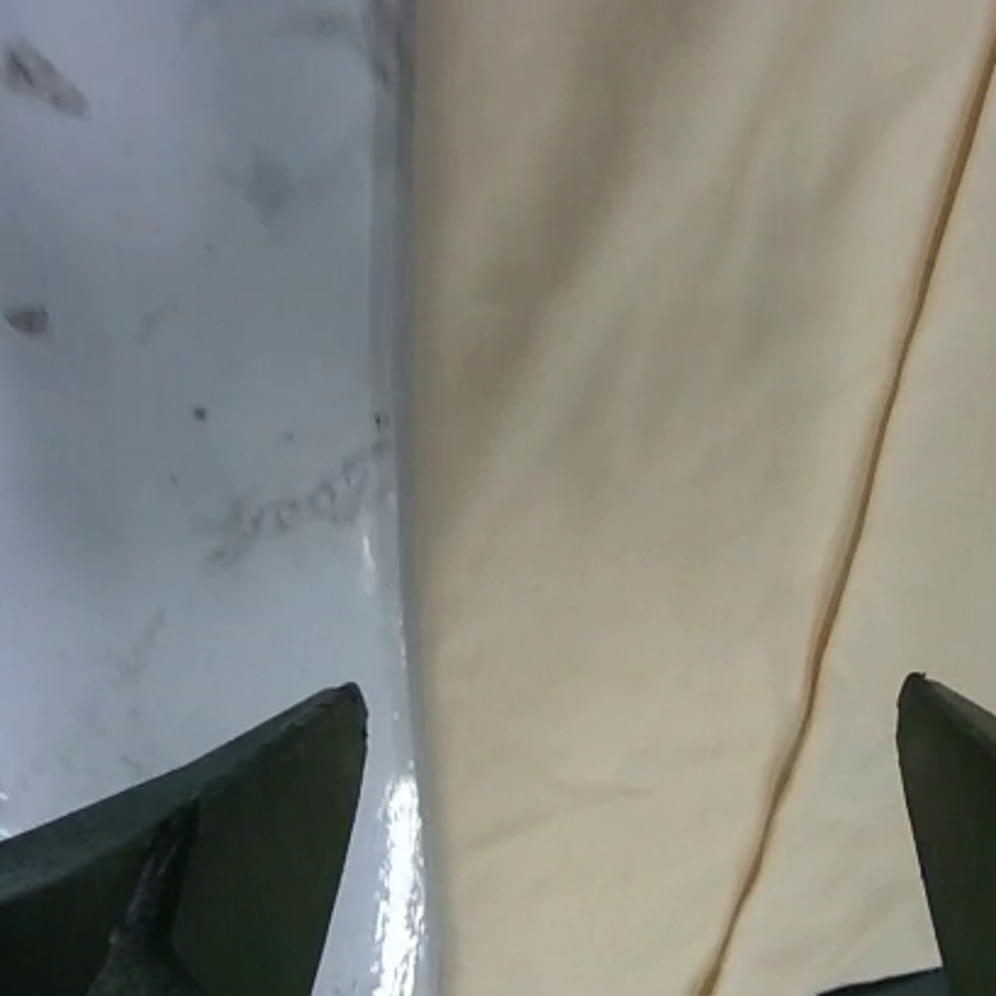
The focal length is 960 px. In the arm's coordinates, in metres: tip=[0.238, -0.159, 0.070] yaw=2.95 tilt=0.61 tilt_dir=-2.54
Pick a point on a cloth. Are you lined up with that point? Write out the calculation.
Cloth: pixel (848, 317)
Spot straight below the gripper: (498, 560)
Offset right in the picture ≈ 0.083 m
Offset up in the picture ≈ 0.043 m
Picture right, in the arm's axes = (cos(yaw), sin(yaw)) = (cos(2.95), sin(2.95)) = (-0.982, 0.190)
Picture up, in the arm's axes = (-sin(yaw), cos(yaw)) = (-0.190, -0.982)
Move = offset right × picture right + offset up × picture up = 0.083 × (-0.982, 0.190) + 0.043 × (-0.190, -0.982) = (-0.090, -0.026) m
Goal = tip + move = (0.238, -0.159) + (-0.090, -0.026) = (0.148, -0.185) m
Length of the move = √((-0.090)² + (-0.026)²) = 0.094 m
Lined up (within 0.02 m)? 0.094 ≥ 0.02, so no
